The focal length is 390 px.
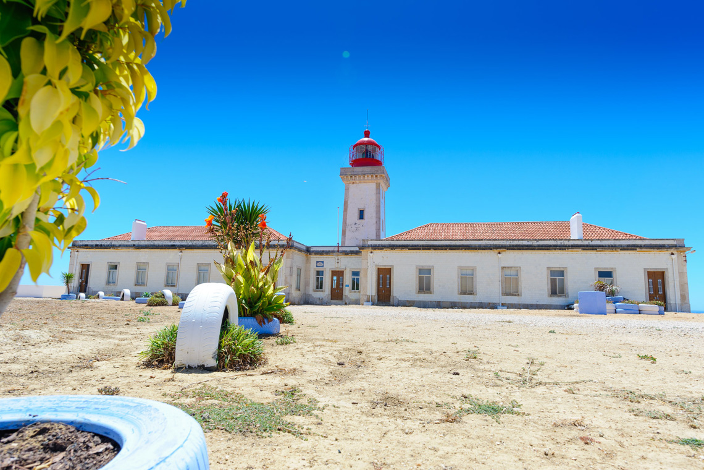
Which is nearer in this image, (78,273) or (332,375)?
(332,375)

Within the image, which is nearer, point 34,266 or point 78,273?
point 34,266

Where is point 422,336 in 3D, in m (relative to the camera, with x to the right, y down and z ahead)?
(1.44, 2.07, 7.97)

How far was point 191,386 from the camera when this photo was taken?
3.82 m

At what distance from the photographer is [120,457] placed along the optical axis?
1.09 metres

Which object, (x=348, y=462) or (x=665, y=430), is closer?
(x=348, y=462)

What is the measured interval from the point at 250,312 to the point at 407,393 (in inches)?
157

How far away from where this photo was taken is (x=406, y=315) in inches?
583

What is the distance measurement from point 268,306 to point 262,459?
16.3 feet

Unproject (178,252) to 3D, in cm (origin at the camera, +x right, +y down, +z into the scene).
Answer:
(-1156, 117, 2603)

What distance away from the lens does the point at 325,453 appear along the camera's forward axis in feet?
8.11

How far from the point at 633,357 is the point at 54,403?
7043mm

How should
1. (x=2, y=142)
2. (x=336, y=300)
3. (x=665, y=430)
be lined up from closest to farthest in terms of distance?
1. (x=2, y=142)
2. (x=665, y=430)
3. (x=336, y=300)

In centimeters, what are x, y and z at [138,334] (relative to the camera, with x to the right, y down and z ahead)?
(-403, 187, 738)

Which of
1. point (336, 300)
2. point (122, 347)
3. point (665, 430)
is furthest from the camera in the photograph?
point (336, 300)

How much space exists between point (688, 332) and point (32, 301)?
23320mm

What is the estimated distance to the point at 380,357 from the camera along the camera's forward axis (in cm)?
552

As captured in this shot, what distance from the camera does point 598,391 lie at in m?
3.95

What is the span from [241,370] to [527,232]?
78.0 ft

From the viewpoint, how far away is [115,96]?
1030mm

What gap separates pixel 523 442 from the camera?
2686 millimetres

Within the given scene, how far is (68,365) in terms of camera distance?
462 centimetres

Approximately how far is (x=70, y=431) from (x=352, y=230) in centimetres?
2712
